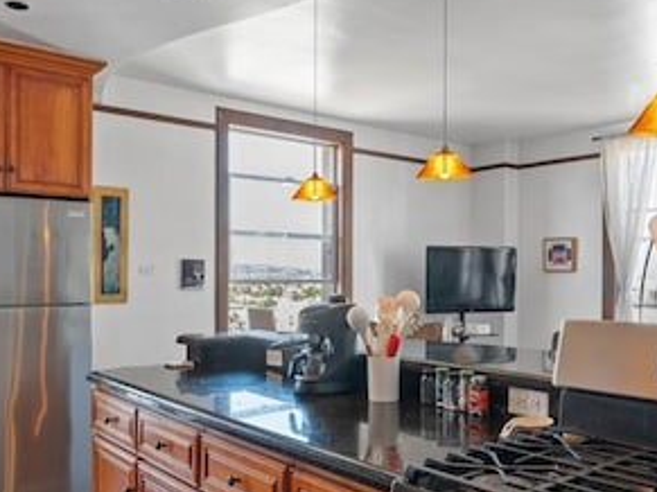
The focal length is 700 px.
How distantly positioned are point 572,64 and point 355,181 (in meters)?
2.29

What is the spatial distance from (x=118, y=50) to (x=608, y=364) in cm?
312

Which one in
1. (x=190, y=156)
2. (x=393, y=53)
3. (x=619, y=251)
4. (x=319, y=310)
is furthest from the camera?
(x=619, y=251)

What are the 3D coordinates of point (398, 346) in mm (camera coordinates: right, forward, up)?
(223, 2195, -321)

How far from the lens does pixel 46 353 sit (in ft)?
12.0

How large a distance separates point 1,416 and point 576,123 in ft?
17.2

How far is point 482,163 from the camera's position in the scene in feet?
24.4

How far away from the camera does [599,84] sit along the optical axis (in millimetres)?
5121

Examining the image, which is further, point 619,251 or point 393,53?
point 619,251

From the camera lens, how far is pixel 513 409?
1957 mm

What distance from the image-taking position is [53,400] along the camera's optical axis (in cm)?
367

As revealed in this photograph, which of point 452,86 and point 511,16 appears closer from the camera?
point 511,16

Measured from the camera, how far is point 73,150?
3.86m

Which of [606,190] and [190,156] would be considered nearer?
[190,156]

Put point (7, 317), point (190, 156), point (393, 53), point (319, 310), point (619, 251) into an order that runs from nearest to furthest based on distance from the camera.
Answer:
1. point (319, 310)
2. point (7, 317)
3. point (393, 53)
4. point (190, 156)
5. point (619, 251)

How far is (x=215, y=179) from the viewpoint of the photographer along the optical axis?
536 cm

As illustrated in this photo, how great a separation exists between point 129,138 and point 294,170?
1567 mm

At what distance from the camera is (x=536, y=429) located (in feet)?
5.44

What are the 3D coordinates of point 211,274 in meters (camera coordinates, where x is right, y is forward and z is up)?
(-0.88, 5.30, -0.22)

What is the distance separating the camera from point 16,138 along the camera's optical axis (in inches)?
145

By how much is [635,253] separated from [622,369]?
16.7ft

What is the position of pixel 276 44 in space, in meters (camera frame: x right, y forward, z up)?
(-0.31, 4.28, 1.19)

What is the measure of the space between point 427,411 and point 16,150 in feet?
8.80
